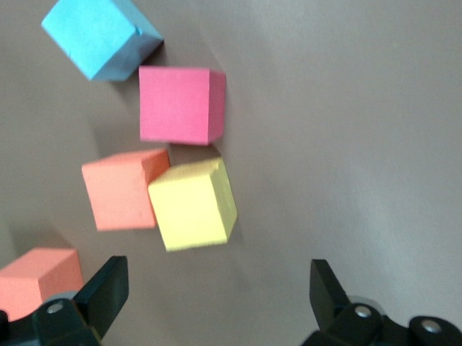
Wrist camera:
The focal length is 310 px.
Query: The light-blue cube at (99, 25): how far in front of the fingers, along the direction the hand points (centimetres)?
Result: 10.0cm along the approach axis.
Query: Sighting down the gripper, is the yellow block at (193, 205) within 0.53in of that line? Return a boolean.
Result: false
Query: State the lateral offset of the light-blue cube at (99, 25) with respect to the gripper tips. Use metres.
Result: It's 0.103m left.
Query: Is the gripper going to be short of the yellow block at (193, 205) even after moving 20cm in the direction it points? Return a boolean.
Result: false
